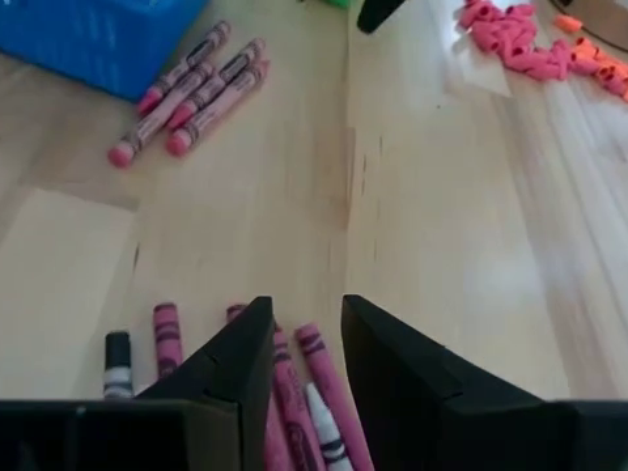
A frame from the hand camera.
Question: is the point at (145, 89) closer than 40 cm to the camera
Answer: Yep.

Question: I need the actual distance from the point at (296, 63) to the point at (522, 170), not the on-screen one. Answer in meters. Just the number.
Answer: 0.158

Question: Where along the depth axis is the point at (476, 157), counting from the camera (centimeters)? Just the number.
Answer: 27.3

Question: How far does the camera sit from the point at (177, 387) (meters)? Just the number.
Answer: 0.060

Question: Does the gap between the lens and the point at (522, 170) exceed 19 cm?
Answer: Yep.

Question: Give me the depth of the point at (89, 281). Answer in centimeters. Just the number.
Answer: 14.4

